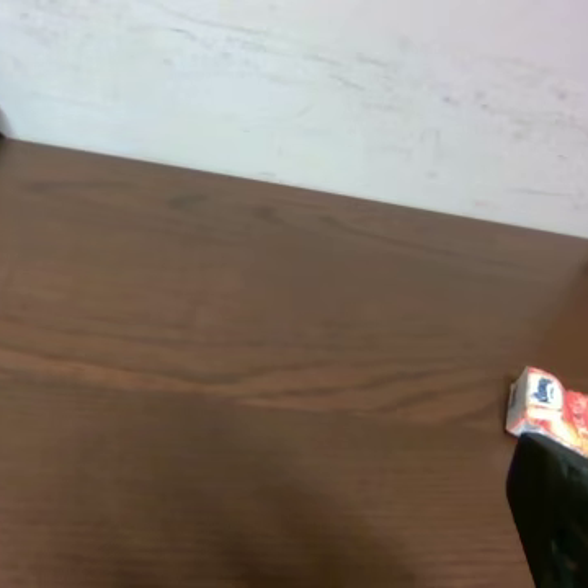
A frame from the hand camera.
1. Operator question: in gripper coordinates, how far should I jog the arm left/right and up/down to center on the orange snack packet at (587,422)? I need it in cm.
23.1 right; 15.1 down
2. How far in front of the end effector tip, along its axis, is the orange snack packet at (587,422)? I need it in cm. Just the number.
20.9
